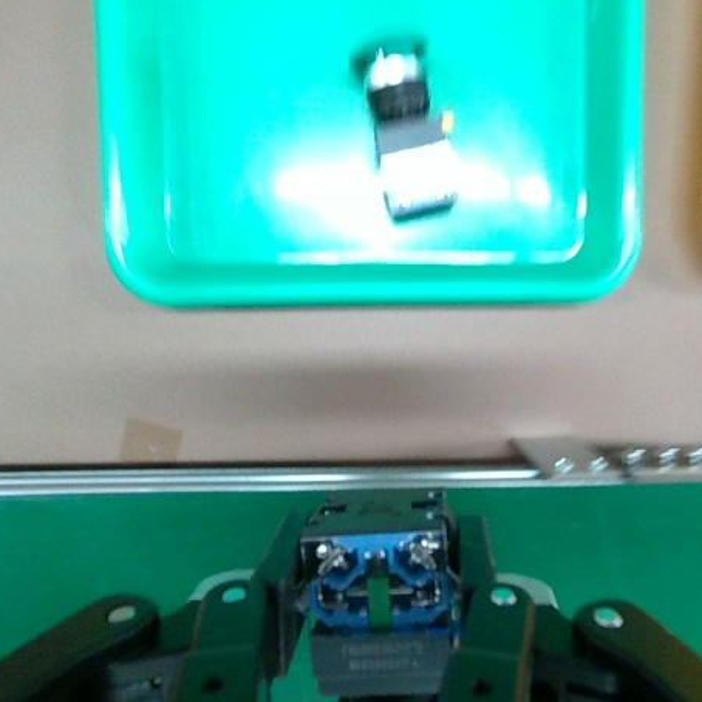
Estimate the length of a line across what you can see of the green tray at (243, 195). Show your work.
Actual size ≈ 25.1 cm
Opposite edges: (102, 132), (640, 132)
Size in the image = 640 - 102 = 538 px
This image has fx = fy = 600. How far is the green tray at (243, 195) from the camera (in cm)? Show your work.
Depth = focal length · actual size / size in the image = 600 · 25.1 / 538 = 28.0 cm
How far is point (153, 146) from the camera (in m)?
0.290
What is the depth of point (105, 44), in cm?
26.8
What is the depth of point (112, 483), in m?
0.247
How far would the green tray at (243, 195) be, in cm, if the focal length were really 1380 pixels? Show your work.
Depth = focal length · actual size / size in the image = 1380 · 25.1 / 538 = 64.4 cm
